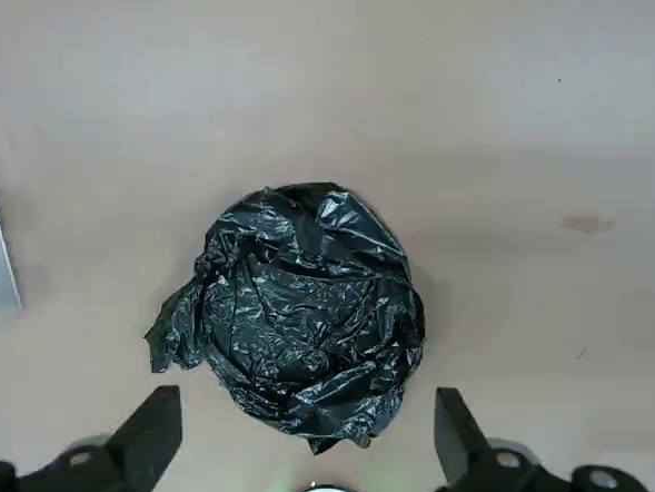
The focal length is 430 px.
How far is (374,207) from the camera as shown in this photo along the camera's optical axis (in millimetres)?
583

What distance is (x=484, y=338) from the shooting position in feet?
2.089

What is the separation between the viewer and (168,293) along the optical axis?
626 mm

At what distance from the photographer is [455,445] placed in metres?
0.112

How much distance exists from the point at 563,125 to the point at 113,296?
2.165ft

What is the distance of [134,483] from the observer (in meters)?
0.109

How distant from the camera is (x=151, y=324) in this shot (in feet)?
2.104

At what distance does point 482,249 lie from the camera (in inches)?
23.55

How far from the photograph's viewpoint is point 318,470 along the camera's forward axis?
0.711 metres

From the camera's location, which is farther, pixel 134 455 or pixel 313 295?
pixel 313 295

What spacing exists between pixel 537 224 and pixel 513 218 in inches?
1.40

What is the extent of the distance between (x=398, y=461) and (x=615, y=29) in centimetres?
68.5

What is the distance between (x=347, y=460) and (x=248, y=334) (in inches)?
10.94

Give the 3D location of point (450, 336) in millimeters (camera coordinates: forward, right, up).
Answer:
(637, 184, -135)

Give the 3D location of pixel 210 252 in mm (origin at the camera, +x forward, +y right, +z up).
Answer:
(552, -149, -8)

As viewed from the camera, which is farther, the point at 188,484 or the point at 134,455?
the point at 188,484

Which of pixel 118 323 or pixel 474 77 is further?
pixel 118 323

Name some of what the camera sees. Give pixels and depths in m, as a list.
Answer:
- bag (299, 308): 0.622 m
